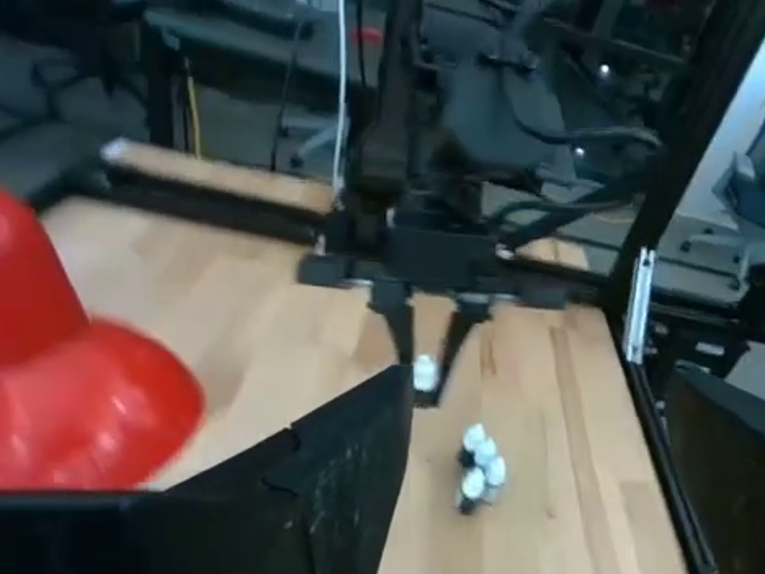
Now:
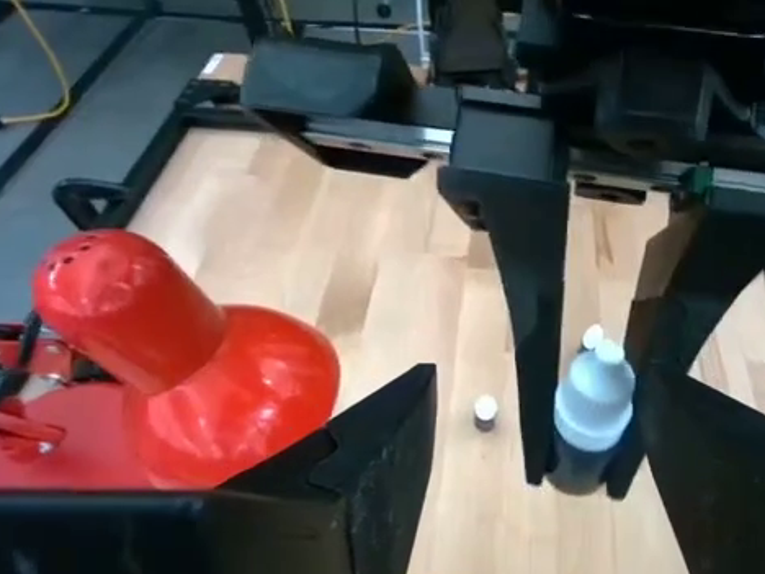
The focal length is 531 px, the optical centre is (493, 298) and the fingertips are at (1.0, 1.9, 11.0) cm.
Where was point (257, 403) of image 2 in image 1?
[98, 426]
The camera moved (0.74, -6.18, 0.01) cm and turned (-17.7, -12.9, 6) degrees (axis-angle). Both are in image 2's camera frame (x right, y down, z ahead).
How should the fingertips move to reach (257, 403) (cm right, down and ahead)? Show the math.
In image 1: (98, 426)
Lens distortion: small
Without the rotation = (98, 426) rotated by (17.7, 12.9, -6) degrees = (273, 283)
Shift in y = 283 - 403 = -120 px
Pixels from centre = 283 - 298 = -15 px
Depth = (focal length × move down - pixels from centre × move ahead) / shift = (531 × (-6.18) - (-15) × 0.01) / (-120) = (-3281.58 - (-0.15)) / (-120) = -3281.43 / (-120) = 27.3 cm
Right of the camera = (x - centre x) × depth / focal length = (257 - 493) × 27.3 / 531 = -12.1 cm
Down from the camera = (y - centre y) × depth / focal length = (403 - 298) × 27.3 / 531 = 5.4 cm
Offset = (right, down, depth) - fingertips = (-12.1, 5.4, 27.3) - (1.0, 1.9, 11.0) = (-13.1, 3.5, 16.3) cm
Would closing now pinch that exact spot? no
